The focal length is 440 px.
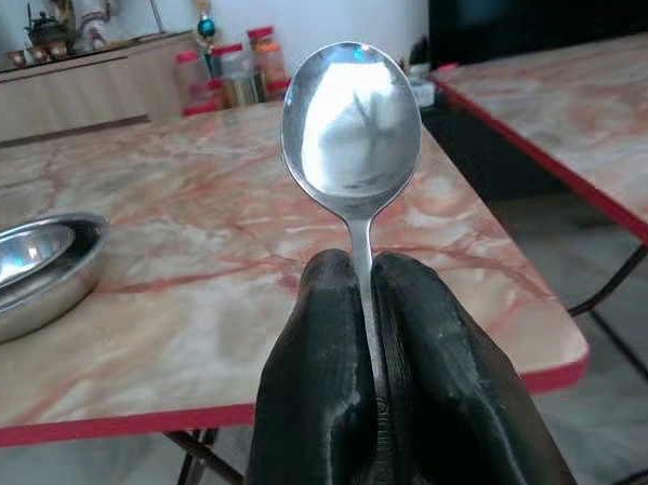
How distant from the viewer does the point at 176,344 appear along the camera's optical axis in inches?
11.86

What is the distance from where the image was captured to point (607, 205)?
374mm

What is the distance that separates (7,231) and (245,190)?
0.248 m

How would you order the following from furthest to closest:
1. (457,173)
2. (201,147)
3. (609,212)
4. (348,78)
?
(201,147) → (457,173) → (609,212) → (348,78)

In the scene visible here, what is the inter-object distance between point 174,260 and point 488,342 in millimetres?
380

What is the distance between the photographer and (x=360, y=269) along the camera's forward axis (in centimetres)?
10.4

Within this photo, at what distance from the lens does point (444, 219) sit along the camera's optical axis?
1.282 feet

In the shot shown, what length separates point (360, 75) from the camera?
12.7cm

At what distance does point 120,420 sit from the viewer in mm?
256

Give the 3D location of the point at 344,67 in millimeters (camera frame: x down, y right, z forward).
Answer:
(-51, 6, 127)

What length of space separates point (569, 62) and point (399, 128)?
0.896 m

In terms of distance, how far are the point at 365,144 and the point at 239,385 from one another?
0.609 feet

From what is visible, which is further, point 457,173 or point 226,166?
point 226,166

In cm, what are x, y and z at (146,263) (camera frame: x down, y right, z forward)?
(2.0, -16.9, 41.3)

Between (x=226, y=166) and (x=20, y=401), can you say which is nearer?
(x=20, y=401)

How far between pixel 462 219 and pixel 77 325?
1.079 feet

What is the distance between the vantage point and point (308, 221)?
0.432 meters

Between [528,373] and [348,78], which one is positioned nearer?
[348,78]

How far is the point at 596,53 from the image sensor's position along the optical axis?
0.851 metres

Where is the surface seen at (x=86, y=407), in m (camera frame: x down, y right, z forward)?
(0.101, -0.145, 0.264)

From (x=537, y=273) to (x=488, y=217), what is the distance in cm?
8.9

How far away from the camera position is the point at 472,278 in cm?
31.3

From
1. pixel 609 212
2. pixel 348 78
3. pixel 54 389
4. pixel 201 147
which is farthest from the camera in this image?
pixel 201 147
